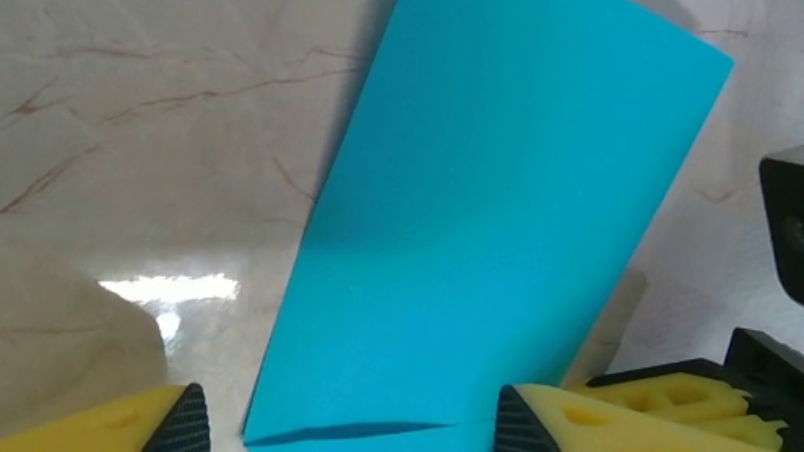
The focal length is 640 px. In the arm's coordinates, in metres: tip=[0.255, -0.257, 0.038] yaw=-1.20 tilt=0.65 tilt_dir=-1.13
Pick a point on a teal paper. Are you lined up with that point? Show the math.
Teal paper: at (533, 109)
Going straight down, the gripper lands at: (274, 345)
Error right in the picture: about 0.057 m
Error up in the picture: about 0.031 m
Picture right, in the arm's axes = (cos(yaw), sin(yaw)) = (cos(-1.20), sin(-1.20)) = (0.362, -0.932)
Picture up, in the arm's axes = (-sin(yaw), cos(yaw)) = (0.932, 0.362)
Move = error right * picture right + error up * picture up = 0.057 * (0.362, -0.932) + 0.031 * (0.932, 0.362) = (0.050, -0.042) m
Target = tip + move = (0.255, -0.257) + (0.050, -0.042) = (0.305, -0.299) m
Distance to move = sqrt(0.050^2 + (-0.042)^2) = 0.065 m
Lined up (within 0.02 m)? 0.065 >= 0.02, so no
